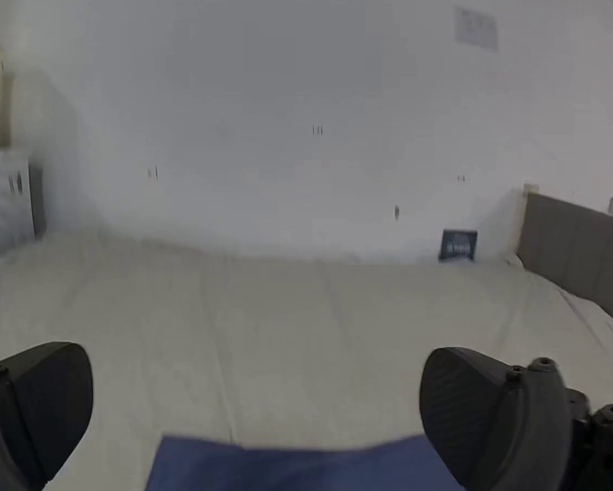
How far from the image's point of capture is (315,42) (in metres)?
0.992

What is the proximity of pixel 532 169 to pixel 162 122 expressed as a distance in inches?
64.37

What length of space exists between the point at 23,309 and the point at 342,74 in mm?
1252

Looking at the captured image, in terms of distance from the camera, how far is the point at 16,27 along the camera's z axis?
814mm

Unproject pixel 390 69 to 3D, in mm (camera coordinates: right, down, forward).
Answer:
(342, -653, 1039)

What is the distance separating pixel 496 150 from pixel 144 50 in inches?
60.42

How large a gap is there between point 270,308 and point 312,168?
0.591 metres

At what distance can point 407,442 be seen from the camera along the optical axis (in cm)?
41.8

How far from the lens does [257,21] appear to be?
0.951 meters

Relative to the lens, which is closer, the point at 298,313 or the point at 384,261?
the point at 298,313

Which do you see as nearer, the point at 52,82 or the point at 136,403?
the point at 136,403

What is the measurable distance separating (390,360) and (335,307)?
23.7 cm

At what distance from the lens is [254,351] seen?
0.603 m

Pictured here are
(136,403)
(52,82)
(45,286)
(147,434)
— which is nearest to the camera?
(147,434)

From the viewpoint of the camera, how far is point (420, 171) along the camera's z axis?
3.844ft

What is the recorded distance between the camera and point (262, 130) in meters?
1.091

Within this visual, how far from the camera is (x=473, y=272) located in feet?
3.617

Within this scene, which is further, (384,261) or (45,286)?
(384,261)

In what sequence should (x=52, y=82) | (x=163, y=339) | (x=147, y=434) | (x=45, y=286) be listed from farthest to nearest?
(x=52, y=82) > (x=45, y=286) > (x=163, y=339) > (x=147, y=434)

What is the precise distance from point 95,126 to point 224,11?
28.72 inches

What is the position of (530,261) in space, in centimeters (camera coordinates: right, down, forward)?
(91.8, 9.9, 108.5)

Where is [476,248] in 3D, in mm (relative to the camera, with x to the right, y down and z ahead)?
(760, 37, 1284)

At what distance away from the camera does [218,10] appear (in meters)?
0.922
